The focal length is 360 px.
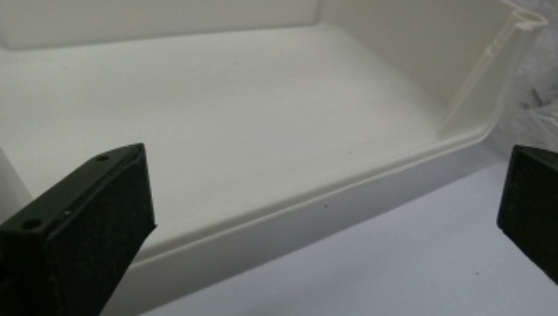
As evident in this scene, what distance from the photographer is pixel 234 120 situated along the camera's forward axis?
0.220 meters

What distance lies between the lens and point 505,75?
19.2cm

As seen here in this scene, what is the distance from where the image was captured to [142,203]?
9.0cm

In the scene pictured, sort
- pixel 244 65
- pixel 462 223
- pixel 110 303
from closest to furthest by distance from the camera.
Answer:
pixel 110 303
pixel 462 223
pixel 244 65

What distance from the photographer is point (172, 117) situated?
0.213 m

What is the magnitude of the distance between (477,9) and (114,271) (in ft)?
0.814

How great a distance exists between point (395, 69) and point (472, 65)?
0.066 metres

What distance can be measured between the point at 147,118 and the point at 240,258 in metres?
0.101

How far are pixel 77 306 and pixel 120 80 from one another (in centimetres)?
19.3

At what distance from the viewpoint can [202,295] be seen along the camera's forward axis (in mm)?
145

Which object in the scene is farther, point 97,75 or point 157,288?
point 97,75

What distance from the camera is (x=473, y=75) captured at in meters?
0.221

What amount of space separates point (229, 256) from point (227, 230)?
0.082ft

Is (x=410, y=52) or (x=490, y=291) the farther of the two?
(x=410, y=52)

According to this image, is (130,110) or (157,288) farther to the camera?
(130,110)

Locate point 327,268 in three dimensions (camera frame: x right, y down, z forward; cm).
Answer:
(2.1, 4.9, 16.0)

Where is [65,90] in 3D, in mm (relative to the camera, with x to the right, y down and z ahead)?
(-125, -40, 213)

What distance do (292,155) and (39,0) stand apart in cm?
18.9

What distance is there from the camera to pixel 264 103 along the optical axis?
0.777 feet

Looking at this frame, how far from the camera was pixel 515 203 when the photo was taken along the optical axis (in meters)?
0.088

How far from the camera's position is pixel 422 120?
9.74 inches

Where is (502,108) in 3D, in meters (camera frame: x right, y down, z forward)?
(0.127, -0.028, 0.201)

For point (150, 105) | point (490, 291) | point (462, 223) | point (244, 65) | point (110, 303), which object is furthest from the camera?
point (244, 65)
